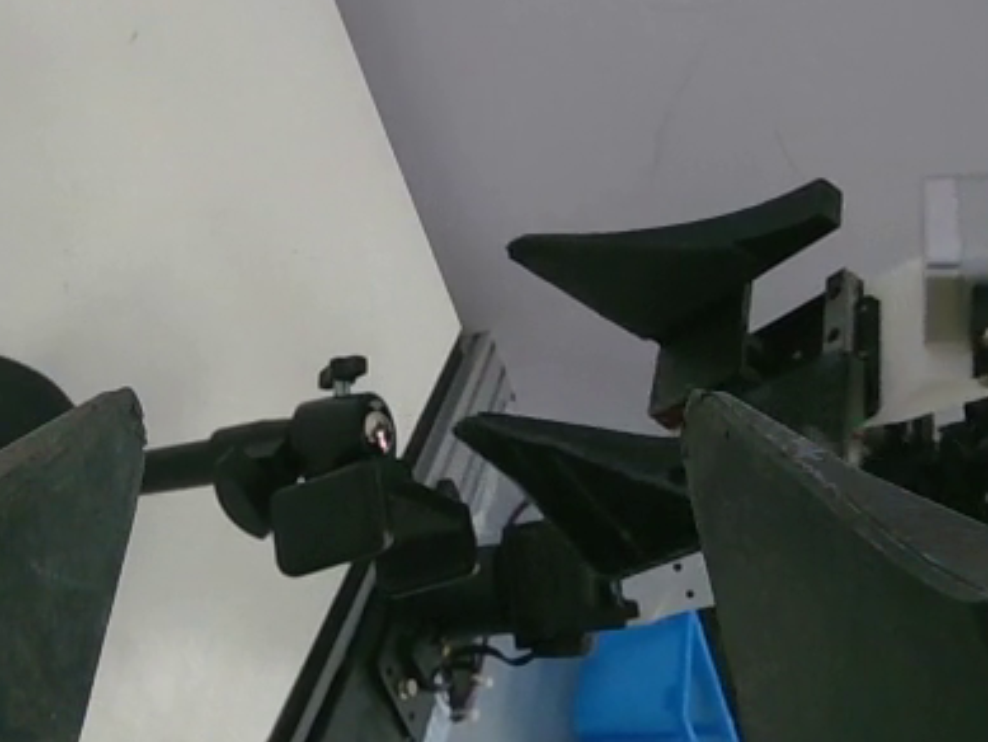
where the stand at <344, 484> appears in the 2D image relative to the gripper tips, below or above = below
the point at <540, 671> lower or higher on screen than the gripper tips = lower
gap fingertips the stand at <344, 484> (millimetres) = 162
